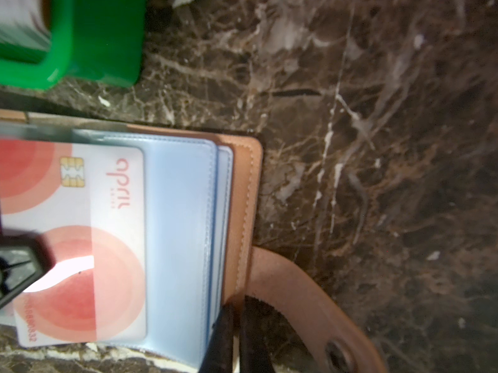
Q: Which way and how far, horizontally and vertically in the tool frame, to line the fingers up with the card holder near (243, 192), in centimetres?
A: 0.3 right, 5.1 up
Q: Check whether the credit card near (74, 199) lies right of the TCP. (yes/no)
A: No.
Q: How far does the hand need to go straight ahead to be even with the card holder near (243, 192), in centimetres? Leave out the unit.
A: 1.1
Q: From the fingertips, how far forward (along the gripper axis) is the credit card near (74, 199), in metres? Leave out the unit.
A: 0.009
